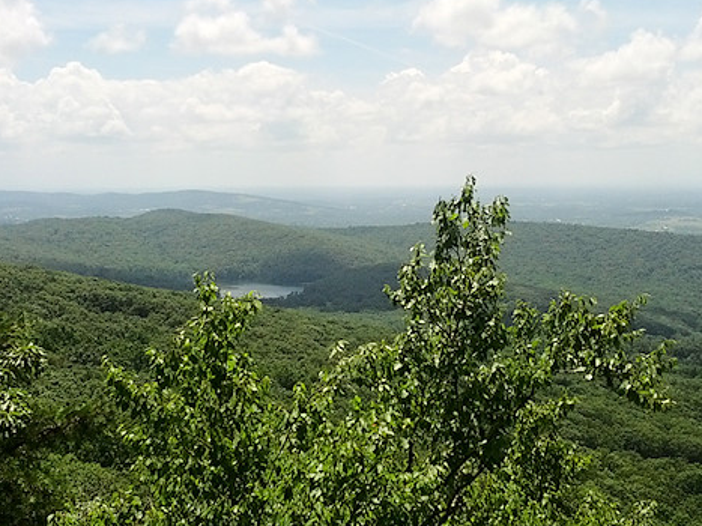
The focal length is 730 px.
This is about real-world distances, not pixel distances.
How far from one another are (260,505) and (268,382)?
1.97 metres

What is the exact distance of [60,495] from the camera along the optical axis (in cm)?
1726

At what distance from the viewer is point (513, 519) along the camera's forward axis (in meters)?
10.6

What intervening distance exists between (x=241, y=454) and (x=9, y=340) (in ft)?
33.2

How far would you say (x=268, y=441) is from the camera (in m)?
9.64

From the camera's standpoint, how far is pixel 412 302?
11474mm

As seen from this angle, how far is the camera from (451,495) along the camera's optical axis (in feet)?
35.0

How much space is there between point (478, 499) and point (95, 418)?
1034 cm

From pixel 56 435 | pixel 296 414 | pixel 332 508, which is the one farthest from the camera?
pixel 56 435

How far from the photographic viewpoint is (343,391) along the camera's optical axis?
12.5 metres

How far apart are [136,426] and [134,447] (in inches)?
11.8

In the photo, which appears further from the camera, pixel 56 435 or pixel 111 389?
pixel 56 435

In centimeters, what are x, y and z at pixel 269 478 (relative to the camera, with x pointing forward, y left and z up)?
(914, 103, -278)

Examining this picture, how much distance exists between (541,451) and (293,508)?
426 cm

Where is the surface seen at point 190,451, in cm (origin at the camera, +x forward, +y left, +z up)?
(945, 210, -250)

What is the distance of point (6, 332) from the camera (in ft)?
56.6

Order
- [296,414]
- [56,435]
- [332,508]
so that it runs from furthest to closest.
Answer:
[56,435] > [296,414] > [332,508]

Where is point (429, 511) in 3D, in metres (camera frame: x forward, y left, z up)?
(9.97, -1.10, -3.52)

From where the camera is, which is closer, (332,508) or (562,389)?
(332,508)

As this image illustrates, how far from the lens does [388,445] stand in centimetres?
979

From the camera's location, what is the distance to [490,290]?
429 inches

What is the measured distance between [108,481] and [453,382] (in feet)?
103
